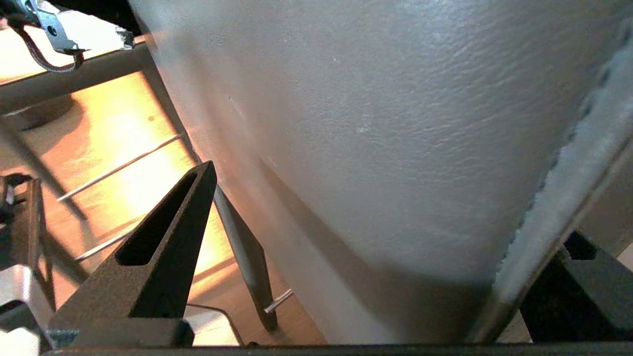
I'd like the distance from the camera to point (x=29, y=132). 150cm
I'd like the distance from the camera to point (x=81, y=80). 57cm
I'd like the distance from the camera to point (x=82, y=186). 116cm
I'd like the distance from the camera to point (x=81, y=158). 130cm
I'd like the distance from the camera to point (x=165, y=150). 129cm
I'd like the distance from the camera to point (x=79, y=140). 141cm
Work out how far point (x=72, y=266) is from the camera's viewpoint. 85cm
